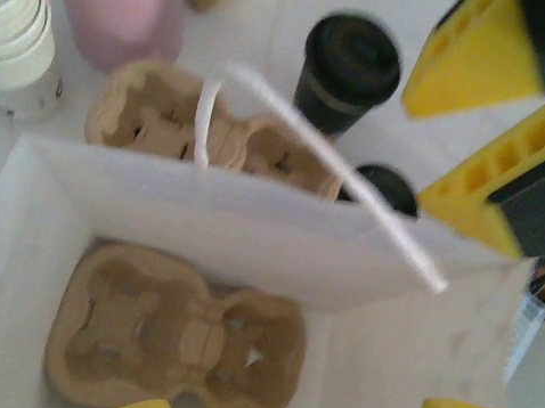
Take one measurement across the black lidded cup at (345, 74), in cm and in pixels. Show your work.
Physical span ≈ 8.3 cm
Edges: (311, 29), (371, 108)
Span in pixels = sqrt((371 - 311)^2 + (108 - 29)^2) = 99 px
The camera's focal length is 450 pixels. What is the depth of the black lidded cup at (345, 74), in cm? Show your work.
Distance = focal length * physical span / span in pixels = 450 * 8.3 / 99 = 37.7 cm
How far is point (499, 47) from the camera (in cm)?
18.5
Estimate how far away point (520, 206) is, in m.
0.139
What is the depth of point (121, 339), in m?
0.333
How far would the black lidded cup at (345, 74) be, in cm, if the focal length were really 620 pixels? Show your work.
Distance = focal length * physical span / span in pixels = 620 * 8.3 / 99 = 52.0 cm
